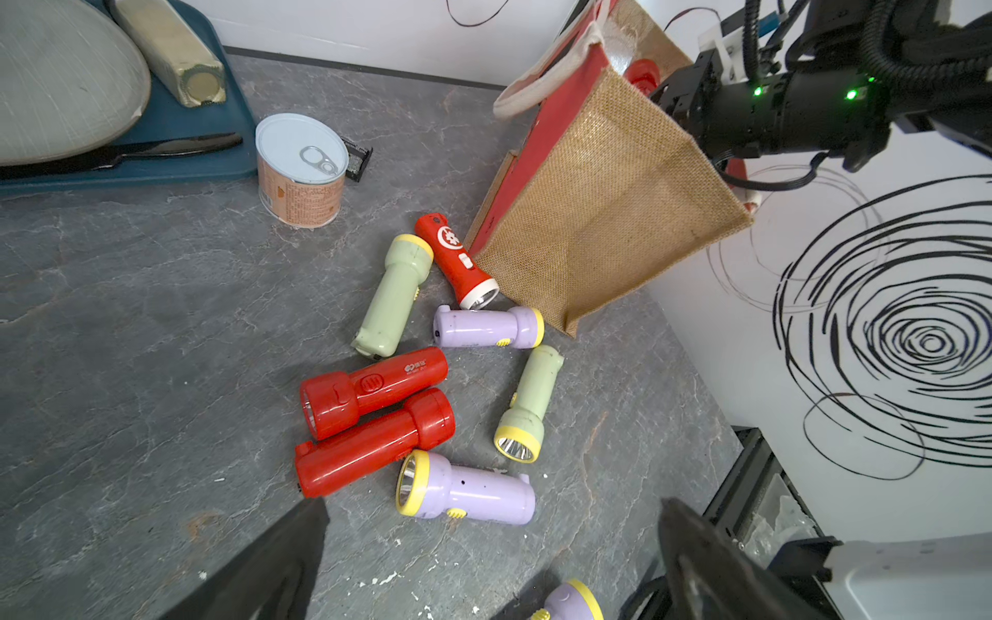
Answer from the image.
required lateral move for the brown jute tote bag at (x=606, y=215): Right
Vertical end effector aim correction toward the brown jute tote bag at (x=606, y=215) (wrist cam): Up
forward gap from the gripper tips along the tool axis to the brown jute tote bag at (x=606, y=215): 11.7 inches
